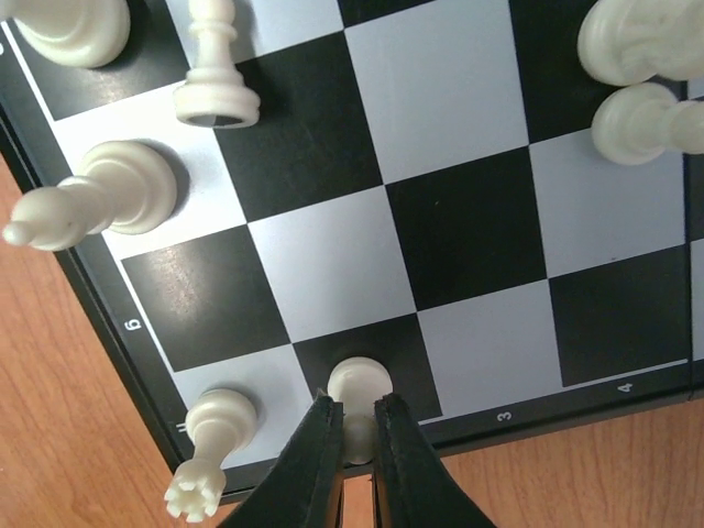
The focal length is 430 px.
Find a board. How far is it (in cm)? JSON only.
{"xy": [462, 220], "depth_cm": 9.6}
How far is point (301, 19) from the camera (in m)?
0.083
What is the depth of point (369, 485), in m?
0.142
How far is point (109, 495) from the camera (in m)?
0.144
